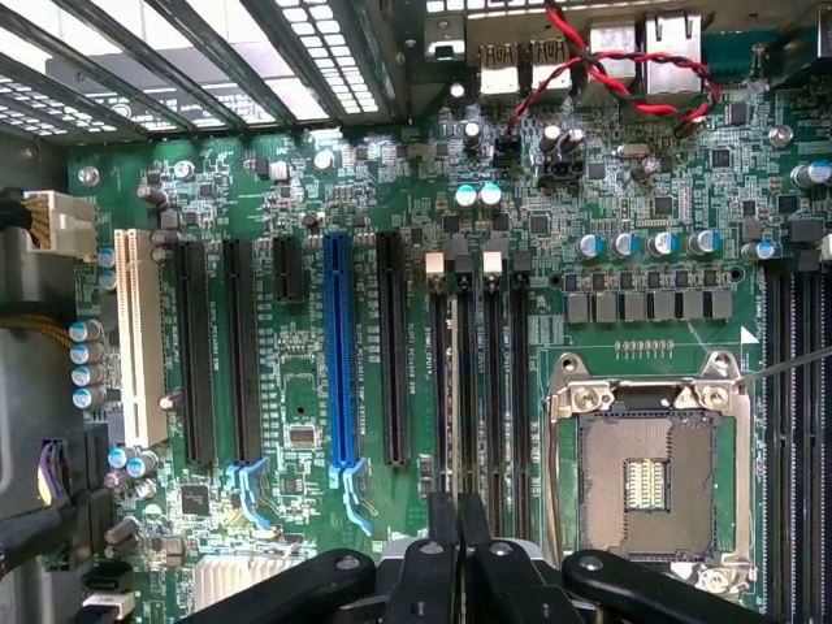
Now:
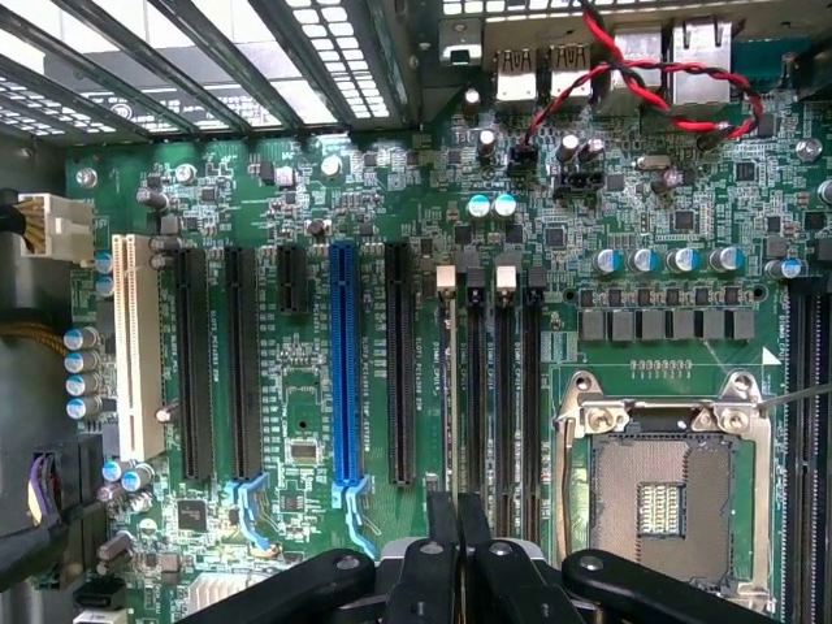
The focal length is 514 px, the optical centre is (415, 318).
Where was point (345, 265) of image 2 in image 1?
[338, 255]
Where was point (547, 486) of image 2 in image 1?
[537, 465]
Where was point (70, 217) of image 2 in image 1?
[74, 214]
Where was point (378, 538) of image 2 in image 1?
[375, 518]
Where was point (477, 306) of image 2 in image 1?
[466, 292]
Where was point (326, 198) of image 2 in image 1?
[320, 191]
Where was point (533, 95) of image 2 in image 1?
[515, 88]
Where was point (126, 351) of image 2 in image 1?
[129, 342]
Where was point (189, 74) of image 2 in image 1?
[186, 74]
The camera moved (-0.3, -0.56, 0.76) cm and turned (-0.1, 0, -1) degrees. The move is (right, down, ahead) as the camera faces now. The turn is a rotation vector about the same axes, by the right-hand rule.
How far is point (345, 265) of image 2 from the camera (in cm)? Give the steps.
Same point in image 1: (338, 255)
Lens distortion: small
With the camera's turn undone = (338, 255) rotated by (0.1, 0, 1) degrees = (339, 253)
Disparity in y = 253 - 265 = -12 px
Pixels from centre = 253 - 318 = -65 px
Depth = (focal length * move down - pixels from centre * move ahead) / disparity = (514 * (-0.56) - (-65) * 0.76) / (-12) = (-287.84 - (-49.4)) / (-12) = -238.44 / (-12) = 19.9 cm
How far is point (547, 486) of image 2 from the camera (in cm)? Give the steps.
Same point in image 1: (537, 465)
Lens distortion: small
With the camera's turn undone = (537, 465) rotated by (0.1, 0, 1) degrees = (534, 466)
Disparity in y = 466 - 486 = -20 px
Pixels from centre = 466 - 318 = 148 px
Depth = (focal length * move down - pixels from centre * move ahead) / disparity = (514 * (-0.56) - 148 * 0.76) / (-20) = (-287.84 - 112.48) / (-20) = -400.32 / (-20) = 20.0 cm
